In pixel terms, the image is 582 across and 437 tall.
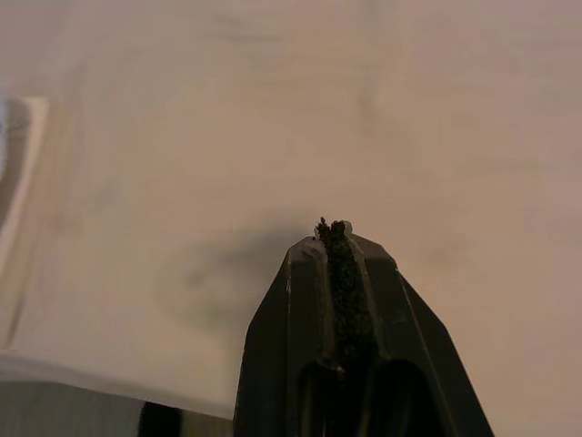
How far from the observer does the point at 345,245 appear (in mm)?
84

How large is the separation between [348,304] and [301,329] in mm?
11

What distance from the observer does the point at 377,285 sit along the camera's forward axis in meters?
0.071

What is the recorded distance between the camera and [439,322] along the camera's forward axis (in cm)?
6.7

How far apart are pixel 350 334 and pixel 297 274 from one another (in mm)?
17

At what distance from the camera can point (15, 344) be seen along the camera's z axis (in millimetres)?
246

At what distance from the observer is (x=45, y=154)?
0.886ft

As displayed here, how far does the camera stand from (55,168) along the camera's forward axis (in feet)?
0.900

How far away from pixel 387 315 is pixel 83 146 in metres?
0.291

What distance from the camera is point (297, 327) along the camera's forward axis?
0.207 feet

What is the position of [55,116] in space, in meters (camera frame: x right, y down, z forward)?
(-0.179, -0.076, 0.281)

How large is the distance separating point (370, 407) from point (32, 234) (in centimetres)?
27.6

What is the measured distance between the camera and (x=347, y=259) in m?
0.078

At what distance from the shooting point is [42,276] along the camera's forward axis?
0.841 ft

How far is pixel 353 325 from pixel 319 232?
0.128 feet

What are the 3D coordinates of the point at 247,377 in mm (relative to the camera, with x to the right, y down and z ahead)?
(-7, 26, 60)

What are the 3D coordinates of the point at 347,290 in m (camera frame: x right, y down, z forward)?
(0.011, 0.015, 0.071)
